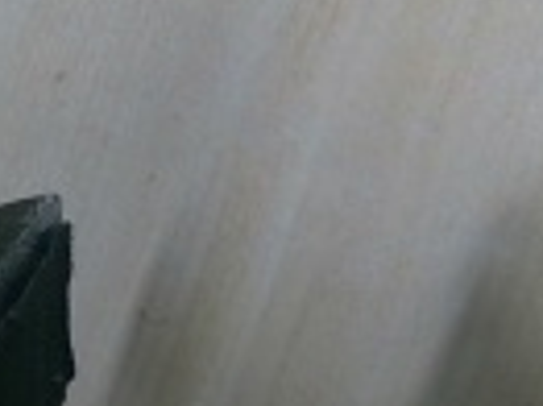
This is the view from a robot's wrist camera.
spatial distance the surface at (151, 275) to the surface at (362, 113) (mm): 37
true distance the surface at (350, 383) to the surface at (196, 292) (mm): 24
the surface at (196, 292) distance to camera (mm): 123
Distance (the surface at (101, 267), the surface at (230, 246)) (mm): 18
more remote of the surface at (39, 333) and the surface at (151, 275): surface at (151, 275)
the surface at (230, 246) distance from viewpoint (mm): 124
range to the surface at (350, 383) (mm): 122
